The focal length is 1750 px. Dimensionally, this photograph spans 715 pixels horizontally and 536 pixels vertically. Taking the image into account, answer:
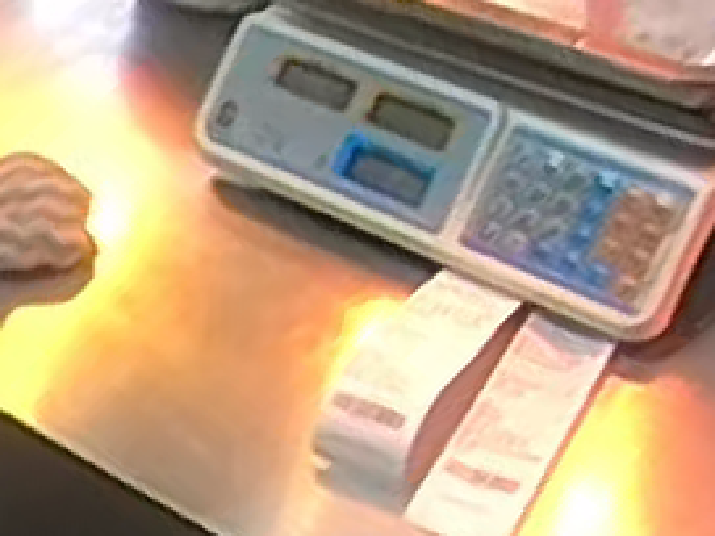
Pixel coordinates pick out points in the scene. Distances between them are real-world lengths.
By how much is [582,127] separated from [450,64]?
0.313 feet

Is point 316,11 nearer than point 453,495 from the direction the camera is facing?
No

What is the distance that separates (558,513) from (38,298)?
0.35 metres

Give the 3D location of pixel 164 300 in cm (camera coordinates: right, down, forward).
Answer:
(-11.8, 2.0, 107.2)

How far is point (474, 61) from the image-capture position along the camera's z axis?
1058 millimetres

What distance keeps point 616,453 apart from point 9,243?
40.0cm

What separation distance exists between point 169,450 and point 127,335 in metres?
0.11

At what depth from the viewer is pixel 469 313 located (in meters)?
1.00

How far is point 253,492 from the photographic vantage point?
3.066ft

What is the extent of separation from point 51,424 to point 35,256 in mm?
136

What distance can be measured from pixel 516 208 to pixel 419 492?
0.19 metres

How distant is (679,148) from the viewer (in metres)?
0.99

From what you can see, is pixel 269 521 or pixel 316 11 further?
pixel 316 11

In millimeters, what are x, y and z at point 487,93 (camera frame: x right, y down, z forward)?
(79, -106, 1052)

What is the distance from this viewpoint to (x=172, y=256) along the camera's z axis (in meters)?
1.11

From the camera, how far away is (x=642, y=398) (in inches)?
37.73

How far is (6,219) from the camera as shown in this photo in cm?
108.7

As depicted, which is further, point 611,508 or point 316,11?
point 316,11

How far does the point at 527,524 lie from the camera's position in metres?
0.91

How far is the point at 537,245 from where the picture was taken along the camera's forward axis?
1013 millimetres

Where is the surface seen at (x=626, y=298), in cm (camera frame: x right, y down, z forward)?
(15.1, 1.7, 97.9)
